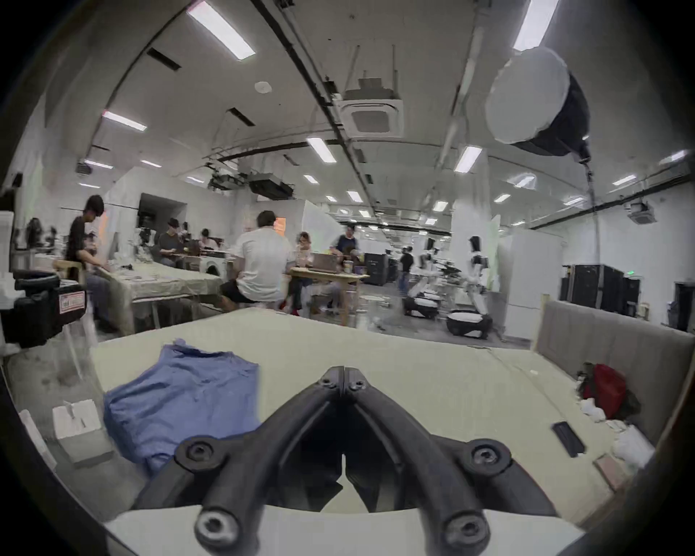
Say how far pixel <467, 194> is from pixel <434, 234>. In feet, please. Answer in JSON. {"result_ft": 8.4}
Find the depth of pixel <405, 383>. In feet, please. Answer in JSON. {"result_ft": 2.2}
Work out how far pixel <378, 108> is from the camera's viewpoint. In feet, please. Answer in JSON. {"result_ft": 7.8}
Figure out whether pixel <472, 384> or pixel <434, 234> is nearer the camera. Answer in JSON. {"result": "pixel <472, 384>"}
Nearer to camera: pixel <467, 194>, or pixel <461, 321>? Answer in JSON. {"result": "pixel <461, 321>"}
